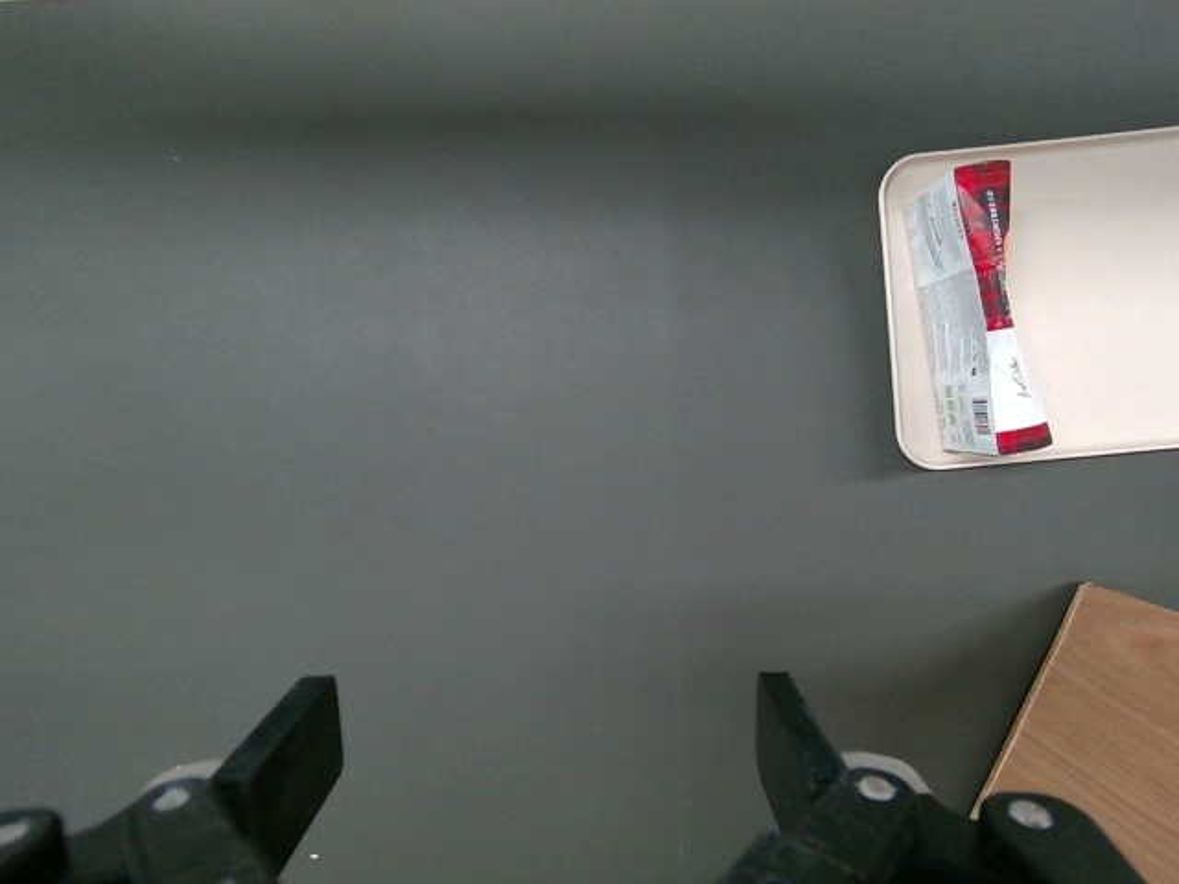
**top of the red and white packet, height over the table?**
about 10.5 cm

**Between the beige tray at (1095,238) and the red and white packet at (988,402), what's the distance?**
about 21.1 cm

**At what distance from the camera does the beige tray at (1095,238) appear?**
about 59.9 cm

